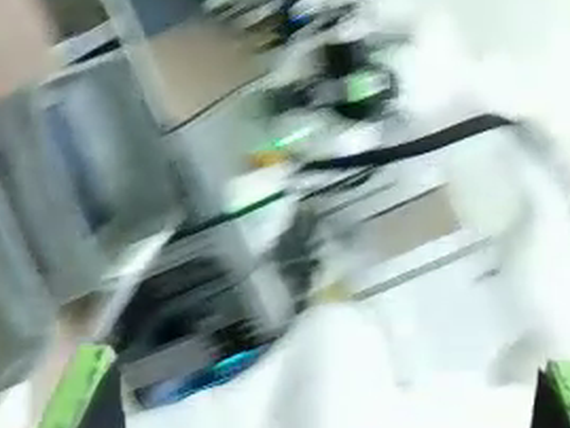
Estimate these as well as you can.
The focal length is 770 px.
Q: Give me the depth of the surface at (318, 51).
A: The camera is 31.3 in from the surface at (318, 51).
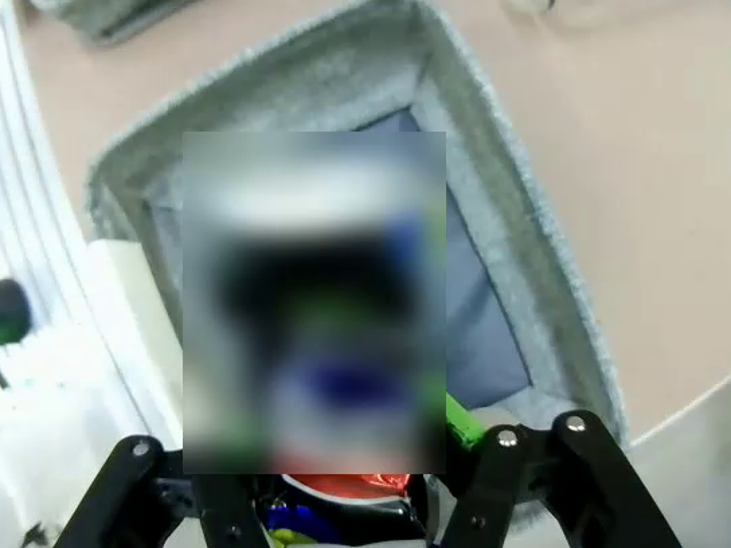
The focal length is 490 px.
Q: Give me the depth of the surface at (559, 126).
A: The camera is 12.5 in from the surface at (559, 126).
